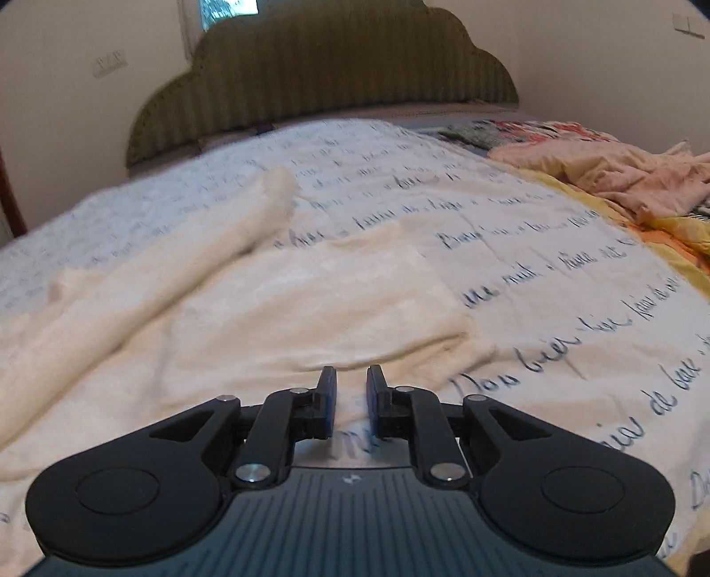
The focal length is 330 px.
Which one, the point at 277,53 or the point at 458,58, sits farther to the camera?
the point at 458,58

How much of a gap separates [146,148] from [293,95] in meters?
0.703

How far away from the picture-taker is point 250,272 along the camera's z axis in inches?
9.52

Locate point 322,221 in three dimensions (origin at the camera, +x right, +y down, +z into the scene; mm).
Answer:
(-29, -71, 300)

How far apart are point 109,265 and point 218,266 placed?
17.5 centimetres

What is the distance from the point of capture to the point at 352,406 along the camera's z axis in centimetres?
13.1

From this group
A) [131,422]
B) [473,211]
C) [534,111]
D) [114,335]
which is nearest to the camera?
[131,422]

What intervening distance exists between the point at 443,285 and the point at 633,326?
137 mm

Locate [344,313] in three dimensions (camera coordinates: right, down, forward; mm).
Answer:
(-5, 9, 193)

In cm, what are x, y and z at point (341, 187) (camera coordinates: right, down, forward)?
(-1.4, -12.9, 36.9)

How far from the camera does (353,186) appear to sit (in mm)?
366

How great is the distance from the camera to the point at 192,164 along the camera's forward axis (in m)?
0.653

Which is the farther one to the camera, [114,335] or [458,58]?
[458,58]

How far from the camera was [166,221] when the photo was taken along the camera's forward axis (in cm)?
37.2

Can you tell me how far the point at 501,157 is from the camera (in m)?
0.526

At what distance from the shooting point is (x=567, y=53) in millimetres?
1108

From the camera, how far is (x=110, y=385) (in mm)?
162

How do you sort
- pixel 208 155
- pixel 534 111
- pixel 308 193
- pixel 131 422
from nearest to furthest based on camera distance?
pixel 131 422 < pixel 308 193 < pixel 208 155 < pixel 534 111

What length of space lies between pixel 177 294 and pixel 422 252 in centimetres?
18.7

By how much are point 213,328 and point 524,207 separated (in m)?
0.307

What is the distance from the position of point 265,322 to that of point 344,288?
0.177 ft

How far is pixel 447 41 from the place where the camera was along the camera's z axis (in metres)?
1.293
